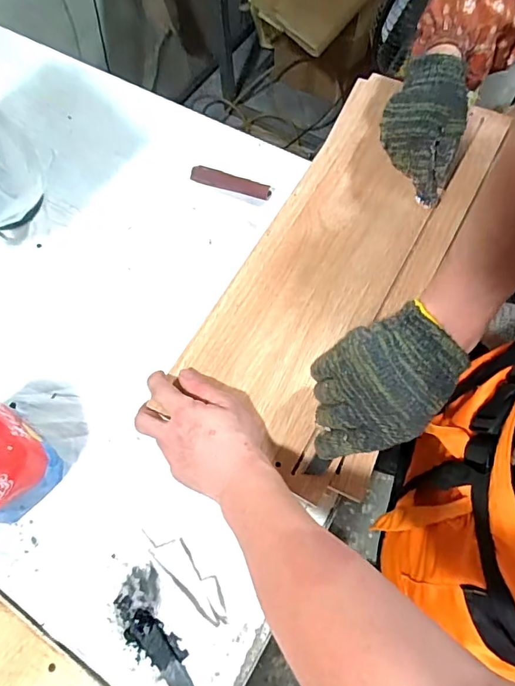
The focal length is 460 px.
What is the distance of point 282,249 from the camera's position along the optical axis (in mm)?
509

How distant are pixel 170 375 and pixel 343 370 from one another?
17.7 centimetres

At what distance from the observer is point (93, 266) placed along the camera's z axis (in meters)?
0.59

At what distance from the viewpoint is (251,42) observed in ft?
6.14

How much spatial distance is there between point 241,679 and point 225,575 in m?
0.08

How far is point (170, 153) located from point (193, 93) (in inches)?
50.87

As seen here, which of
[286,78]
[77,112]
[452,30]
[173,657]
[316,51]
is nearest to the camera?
[173,657]

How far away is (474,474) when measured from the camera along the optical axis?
404mm

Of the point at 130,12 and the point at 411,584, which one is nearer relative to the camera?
the point at 411,584

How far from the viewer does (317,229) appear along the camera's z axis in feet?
1.70

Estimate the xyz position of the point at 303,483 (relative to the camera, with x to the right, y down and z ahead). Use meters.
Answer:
(0.041, 0.124, 0.411)

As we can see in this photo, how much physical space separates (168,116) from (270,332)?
1.290 feet

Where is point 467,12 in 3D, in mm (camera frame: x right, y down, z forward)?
(222, -350, 488)

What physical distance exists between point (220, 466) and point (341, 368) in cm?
12.7

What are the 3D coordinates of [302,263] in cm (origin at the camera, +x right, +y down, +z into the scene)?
(4.9, -8.7, 50.4)

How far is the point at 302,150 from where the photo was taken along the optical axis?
1.69m

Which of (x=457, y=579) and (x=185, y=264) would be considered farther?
(x=185, y=264)

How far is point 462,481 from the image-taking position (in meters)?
0.41

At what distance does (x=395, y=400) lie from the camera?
341 millimetres

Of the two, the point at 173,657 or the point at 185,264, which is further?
the point at 185,264

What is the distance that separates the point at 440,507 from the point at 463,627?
98 millimetres

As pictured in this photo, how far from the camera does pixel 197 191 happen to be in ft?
2.03

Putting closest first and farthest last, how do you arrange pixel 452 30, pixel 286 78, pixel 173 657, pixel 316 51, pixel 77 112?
pixel 173 657
pixel 452 30
pixel 77 112
pixel 316 51
pixel 286 78
